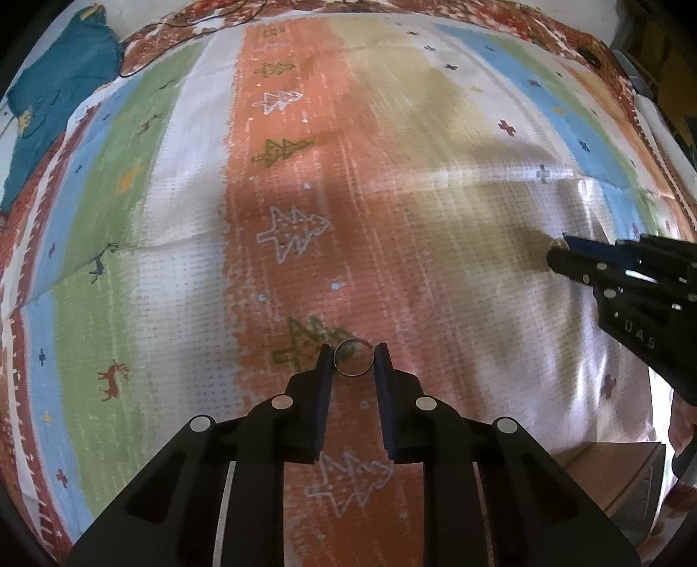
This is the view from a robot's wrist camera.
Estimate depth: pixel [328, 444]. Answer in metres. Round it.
Its depth is about 0.11 m.

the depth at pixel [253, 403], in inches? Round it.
Its depth is about 4 in.

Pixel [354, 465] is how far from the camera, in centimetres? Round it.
11 cm or so.

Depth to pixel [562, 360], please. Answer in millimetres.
It's about 126 mm away.

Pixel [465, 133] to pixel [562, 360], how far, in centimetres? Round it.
Somewhere around 18 cm.

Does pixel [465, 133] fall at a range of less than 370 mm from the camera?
Yes

